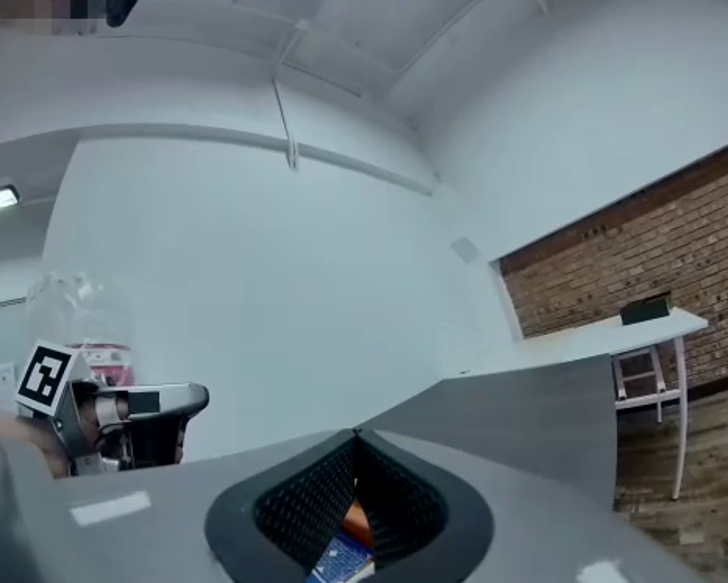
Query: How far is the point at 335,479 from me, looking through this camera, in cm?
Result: 8.0 centimetres
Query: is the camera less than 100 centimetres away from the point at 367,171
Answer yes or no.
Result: no
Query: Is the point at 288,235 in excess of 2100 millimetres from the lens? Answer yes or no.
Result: no
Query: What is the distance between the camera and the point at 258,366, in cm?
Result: 69.8 centimetres
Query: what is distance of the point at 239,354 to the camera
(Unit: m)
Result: 0.679 metres
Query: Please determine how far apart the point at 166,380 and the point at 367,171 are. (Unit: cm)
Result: 150.0 centimetres
